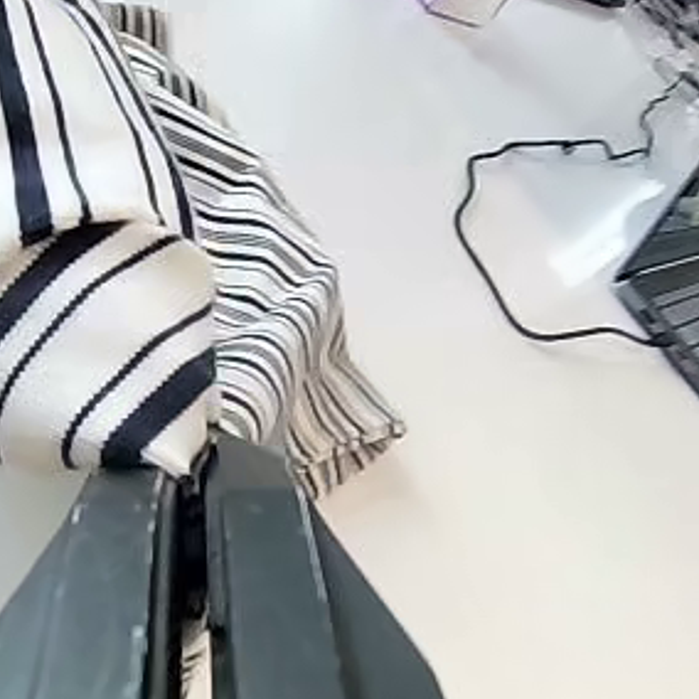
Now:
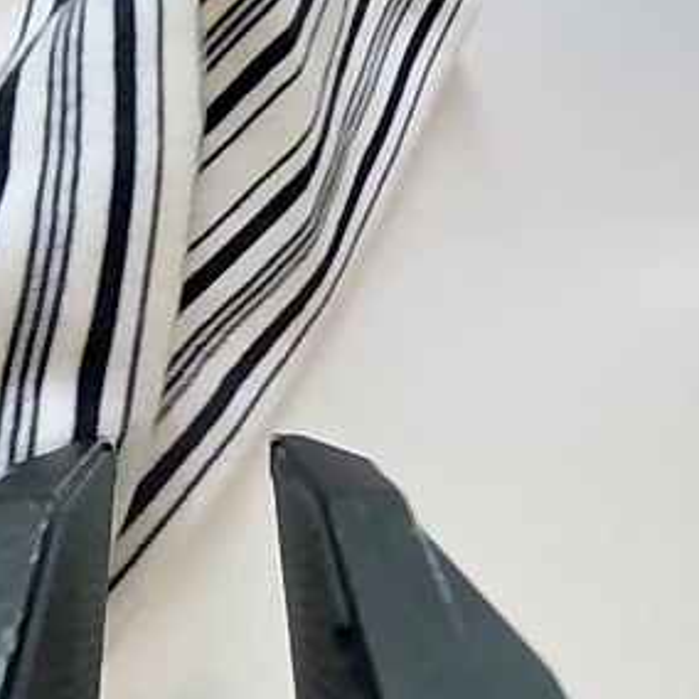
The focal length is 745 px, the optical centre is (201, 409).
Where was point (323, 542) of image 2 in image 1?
on the gripper
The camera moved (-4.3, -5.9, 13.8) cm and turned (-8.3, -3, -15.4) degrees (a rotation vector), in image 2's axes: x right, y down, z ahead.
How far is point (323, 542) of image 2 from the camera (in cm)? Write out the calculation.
Match in image 1: it moves with the camera, so can't triangulate
Estimated depth ≈ 7.2 cm
